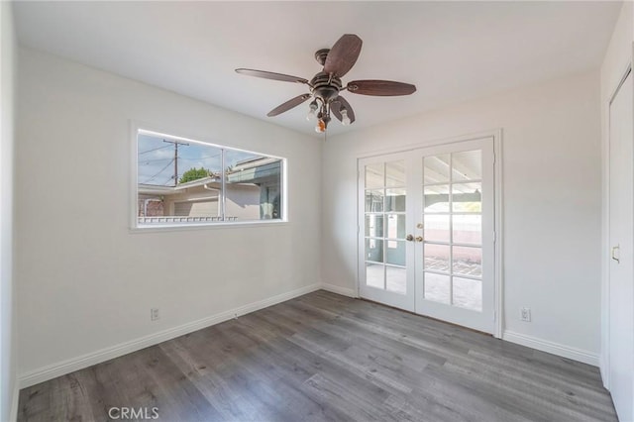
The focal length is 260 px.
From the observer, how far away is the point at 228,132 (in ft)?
10.4

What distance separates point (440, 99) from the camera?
9.37 ft

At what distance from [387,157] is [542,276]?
2.10 metres

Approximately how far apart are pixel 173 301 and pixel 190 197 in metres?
1.14

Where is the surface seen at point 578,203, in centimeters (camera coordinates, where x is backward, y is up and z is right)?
(-230, 6, 228)

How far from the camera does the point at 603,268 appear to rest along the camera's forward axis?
7.11ft

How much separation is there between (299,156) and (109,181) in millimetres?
2408

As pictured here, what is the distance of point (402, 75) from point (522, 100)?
126 centimetres

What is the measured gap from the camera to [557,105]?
2400 millimetres

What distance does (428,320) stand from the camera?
3.14m

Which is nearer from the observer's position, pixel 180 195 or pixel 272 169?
pixel 180 195

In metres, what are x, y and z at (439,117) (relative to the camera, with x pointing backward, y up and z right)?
(-3.10, 1.10, 1.44)

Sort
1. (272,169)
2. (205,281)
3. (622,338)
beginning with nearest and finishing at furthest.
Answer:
1. (622,338)
2. (205,281)
3. (272,169)

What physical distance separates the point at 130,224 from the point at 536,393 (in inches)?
140

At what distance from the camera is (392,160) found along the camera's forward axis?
355 centimetres

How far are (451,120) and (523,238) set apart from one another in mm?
1459

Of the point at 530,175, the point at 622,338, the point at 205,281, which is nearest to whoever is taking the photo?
the point at 622,338

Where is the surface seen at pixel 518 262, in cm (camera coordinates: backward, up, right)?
(-261, -50, 199)

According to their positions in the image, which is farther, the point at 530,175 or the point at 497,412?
the point at 530,175

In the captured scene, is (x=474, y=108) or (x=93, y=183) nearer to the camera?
(x=93, y=183)

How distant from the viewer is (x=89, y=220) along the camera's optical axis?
2.24m

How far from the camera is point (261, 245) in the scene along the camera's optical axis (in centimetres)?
356

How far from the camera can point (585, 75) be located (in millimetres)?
2277
